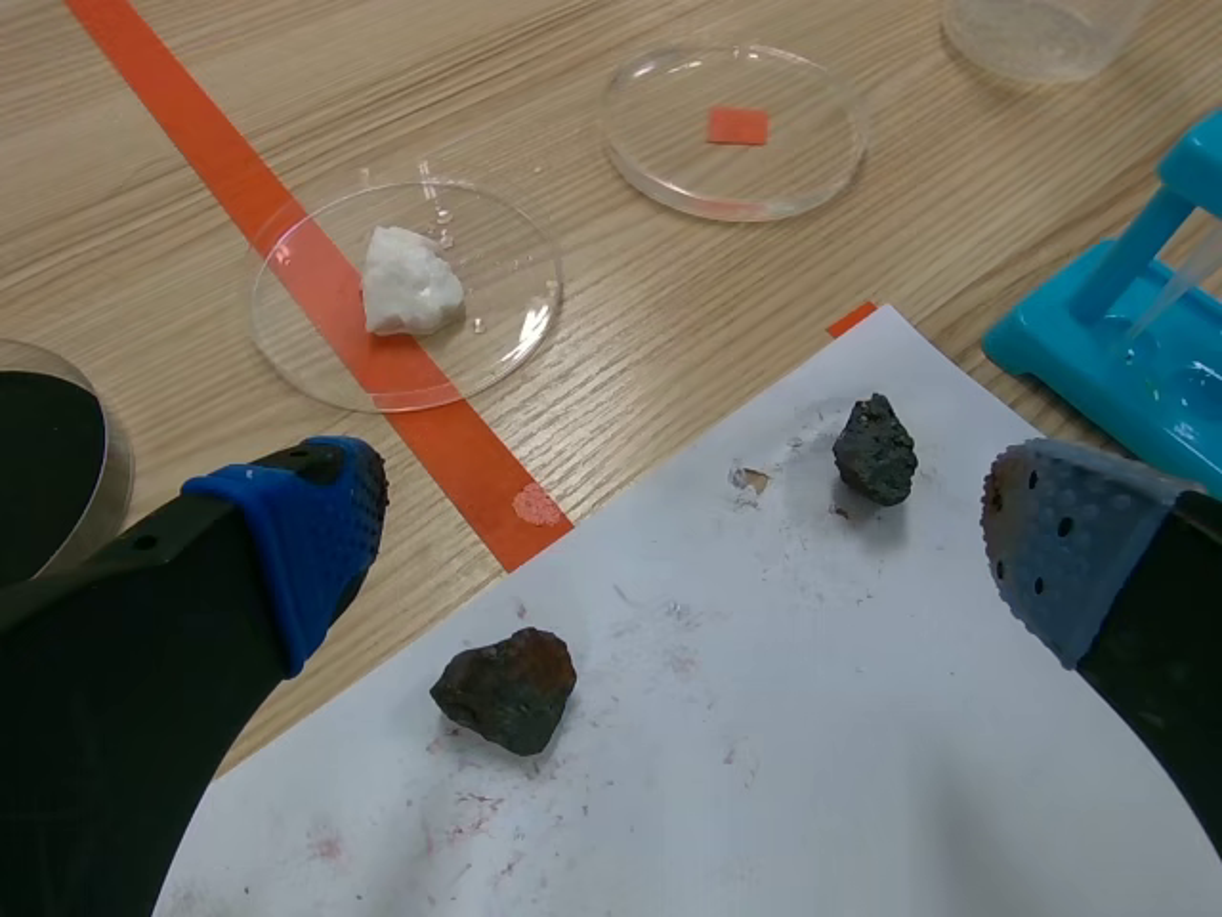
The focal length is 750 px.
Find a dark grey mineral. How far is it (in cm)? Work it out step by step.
Location: (875, 451)
Edges: (850, 416), (901, 501)
Apparent size = √((901 - 850)² + (501 - 416)²) = 99 px
Real size ≈ 2.4 cm
Depth = focal length · real size / apparent size = 750 · 2.4 / 99 = 18.2 cm
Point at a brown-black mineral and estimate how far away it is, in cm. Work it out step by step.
Location: (506, 690)
Edges: (458, 653), (564, 710)
Apparent size = √((564 - 458)² + (710 - 653)²) = 120 px
Real size ≈ 2.5 cm
Depth = focal length · real size / apparent size = 750 · 2.5 / 120 = 15.6 cm
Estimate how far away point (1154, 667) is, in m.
0.086
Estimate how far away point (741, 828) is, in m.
0.152
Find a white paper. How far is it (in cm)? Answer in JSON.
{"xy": [764, 765], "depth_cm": 15.8}
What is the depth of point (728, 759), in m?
0.159
